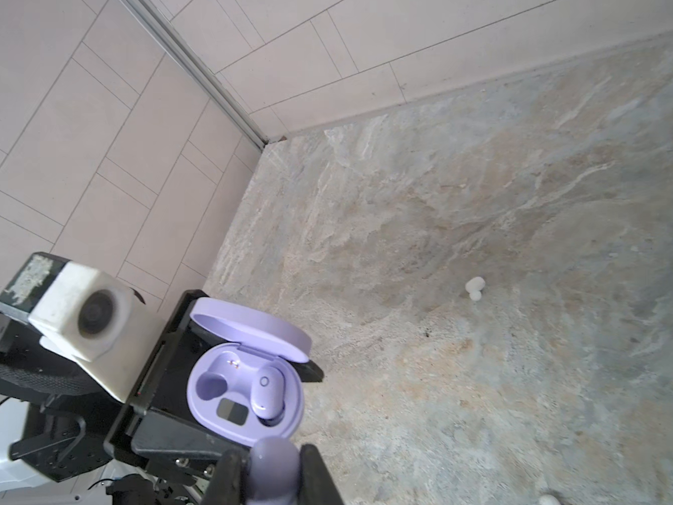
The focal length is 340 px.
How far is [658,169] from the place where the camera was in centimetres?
43.7

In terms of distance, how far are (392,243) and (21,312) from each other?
1.587 feet

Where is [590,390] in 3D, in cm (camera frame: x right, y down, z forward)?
(22.8, 12.1, 36.5)

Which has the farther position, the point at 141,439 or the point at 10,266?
the point at 10,266

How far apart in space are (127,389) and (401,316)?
0.375 meters

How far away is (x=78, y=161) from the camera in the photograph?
586 millimetres

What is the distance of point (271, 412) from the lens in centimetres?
14.4

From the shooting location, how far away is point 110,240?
0.640 meters

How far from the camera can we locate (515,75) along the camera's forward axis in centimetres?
60.5

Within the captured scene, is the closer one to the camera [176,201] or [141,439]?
[141,439]

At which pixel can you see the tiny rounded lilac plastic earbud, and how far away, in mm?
(271, 491), 74 mm

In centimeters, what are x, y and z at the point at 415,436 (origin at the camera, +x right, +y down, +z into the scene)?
(8.6, 20.0, 40.6)

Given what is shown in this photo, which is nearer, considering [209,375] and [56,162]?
[209,375]

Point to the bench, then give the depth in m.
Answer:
(530,183), 0.493 m

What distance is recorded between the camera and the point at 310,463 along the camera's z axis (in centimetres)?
8.2

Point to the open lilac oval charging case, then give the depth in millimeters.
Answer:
(242, 386), 155 millimeters

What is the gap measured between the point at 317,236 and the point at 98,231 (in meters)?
0.457

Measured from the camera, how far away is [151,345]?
18.5 cm

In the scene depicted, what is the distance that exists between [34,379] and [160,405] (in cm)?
9.9

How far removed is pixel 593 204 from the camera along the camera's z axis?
1.467 feet
